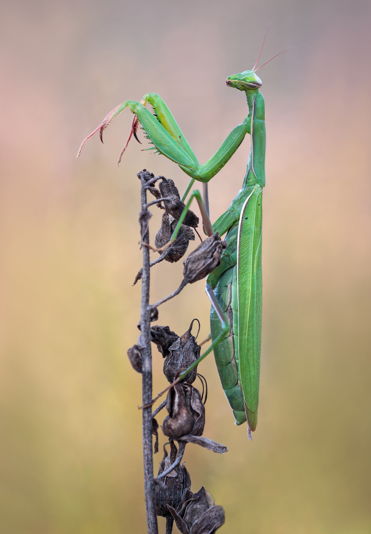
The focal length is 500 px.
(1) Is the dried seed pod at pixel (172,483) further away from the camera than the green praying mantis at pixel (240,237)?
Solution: no
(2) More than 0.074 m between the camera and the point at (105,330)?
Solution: yes
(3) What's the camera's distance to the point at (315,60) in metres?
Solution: 0.147 m
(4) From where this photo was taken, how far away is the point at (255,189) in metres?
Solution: 0.104 m
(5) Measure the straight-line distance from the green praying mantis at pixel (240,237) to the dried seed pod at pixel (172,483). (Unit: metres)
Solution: 0.047 m
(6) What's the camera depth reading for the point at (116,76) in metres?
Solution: 0.150 m
